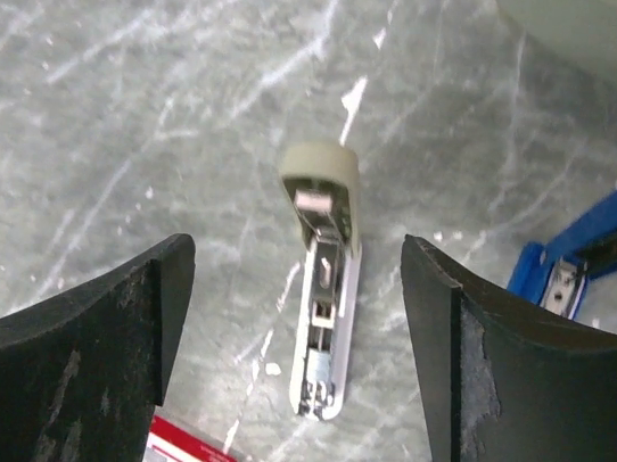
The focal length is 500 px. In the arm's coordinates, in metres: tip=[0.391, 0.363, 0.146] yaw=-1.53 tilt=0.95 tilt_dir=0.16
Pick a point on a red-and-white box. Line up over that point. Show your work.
Red-and-white box: pixel (170, 436)
Spot straight below the gripper: (333, 239)
Offset right in the image: about -0.102 m
Offset up in the image: about -0.117 m
Image right, in the arm's axes = (cos(yaw), sin(yaw)) = (cos(-1.53), sin(-1.53)) = (0.041, -0.999)
Image up, in the arm's axes = (-sin(yaw), cos(yaw)) = (0.999, 0.041)
Move = offset right * image right + offset up * image up = -0.102 * (0.041, -0.999) + (-0.117) * (0.999, 0.041) = (-0.121, 0.097) m
Target = tip + move = (0.391, 0.363) + (-0.121, 0.097) = (0.270, 0.460) m
Length of the move = sqrt((-0.121)^2 + 0.097^2) = 0.155 m
Lined up already (within 0.02 m)? 0.155 >= 0.02, so no
